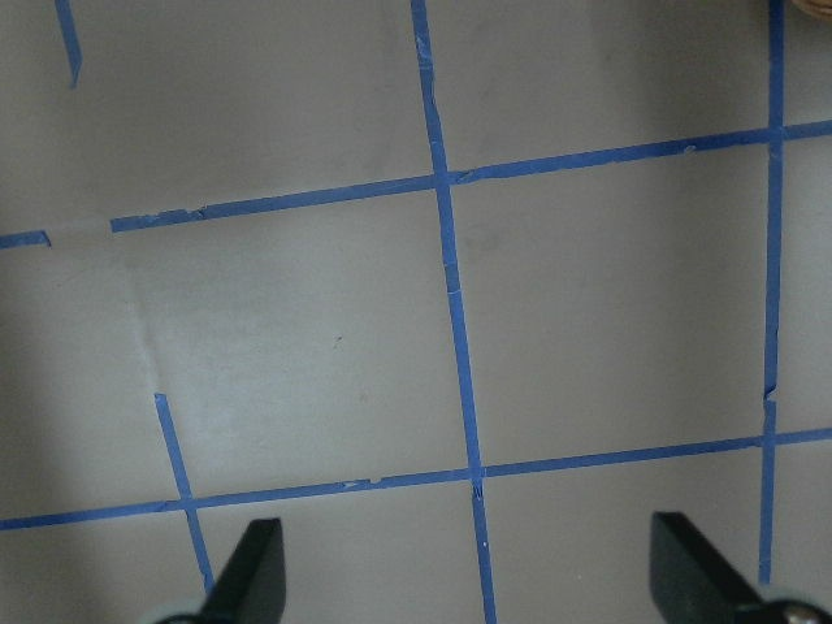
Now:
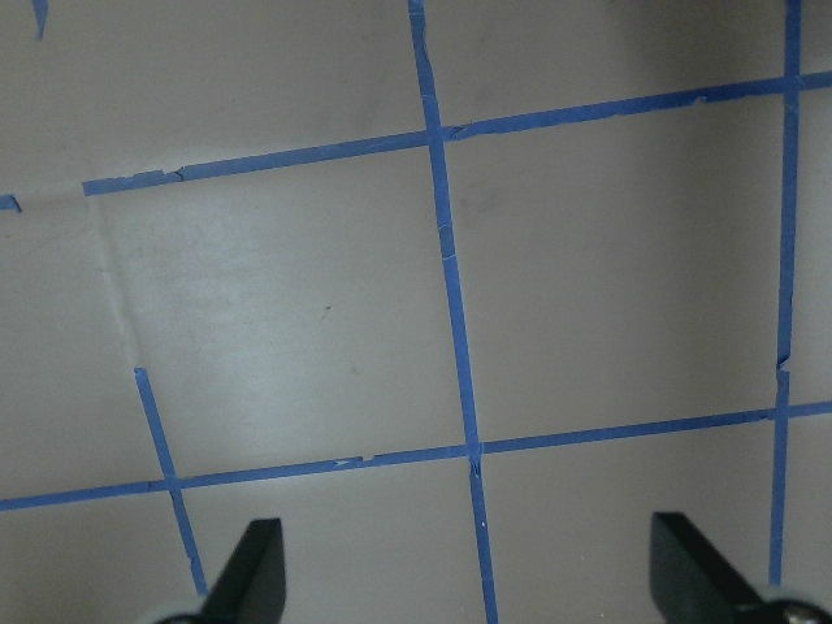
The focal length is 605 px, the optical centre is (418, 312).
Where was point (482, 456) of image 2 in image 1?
[484, 480]
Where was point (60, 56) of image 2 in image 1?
[92, 103]
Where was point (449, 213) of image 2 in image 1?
[454, 251]
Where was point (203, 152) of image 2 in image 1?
[224, 193]
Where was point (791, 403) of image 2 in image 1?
[777, 431]
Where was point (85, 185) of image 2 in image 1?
[112, 222]
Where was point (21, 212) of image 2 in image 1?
[51, 247]
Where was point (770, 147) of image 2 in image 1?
[756, 192]
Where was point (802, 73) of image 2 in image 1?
[785, 124]
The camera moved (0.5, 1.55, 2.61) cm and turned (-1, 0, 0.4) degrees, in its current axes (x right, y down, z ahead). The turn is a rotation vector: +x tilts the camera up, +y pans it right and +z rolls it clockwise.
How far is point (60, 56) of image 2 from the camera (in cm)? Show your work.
In image 1: (92, 103)
Lens distortion: small
Without the rotation = (92, 103) rotated by (1, 0, -0.4) degrees = (88, 93)
Shift in y = 93 - 56 = 37 px
Pixels from centre = 93 - 312 = -219 px
Depth = (focal length · move down - pixels from centre · move ahead) / shift = (605 · 1.55 - (-219) · 2.61) / 37 = (937.75 - (-571.59)) / 37 = 1509.34 / 37 = 40.8 cm
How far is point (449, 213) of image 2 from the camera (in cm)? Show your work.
In image 1: (454, 251)
Lens distortion: small
Without the rotation = (454, 251) rotated by (1, 0, -0.4) degrees = (454, 240)
Shift in y = 240 - 213 = 27 px
Pixels from centre = 240 - 312 = -72 px
Depth = (focal length · move down - pixels from centre · move ahead) / shift = (605 · 1.55 - (-72) · 2.61) / 27 = (937.75 - (-187.92)) / 27 = 1125.67 / 27 = 41.7 cm
